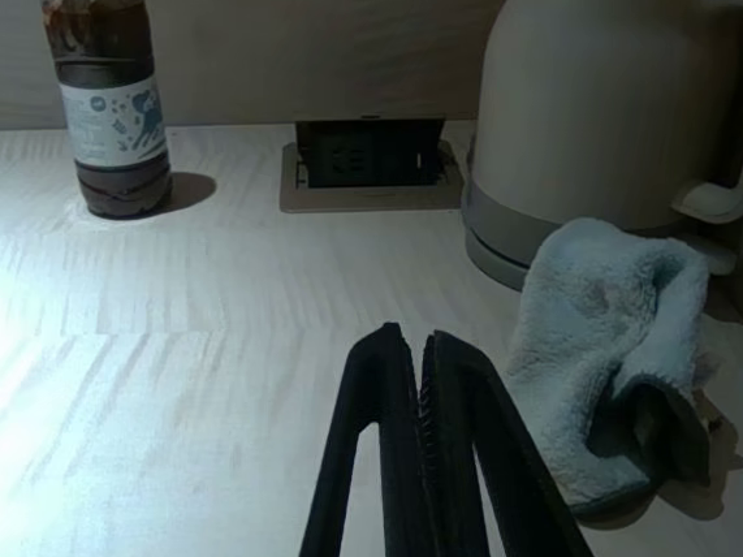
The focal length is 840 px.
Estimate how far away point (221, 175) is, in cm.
64.2
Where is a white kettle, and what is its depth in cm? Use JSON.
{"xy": [610, 44], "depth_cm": 41.4}
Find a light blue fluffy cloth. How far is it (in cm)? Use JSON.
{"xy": [599, 370], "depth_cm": 36.2}
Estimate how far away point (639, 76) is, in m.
0.417
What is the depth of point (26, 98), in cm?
70.3
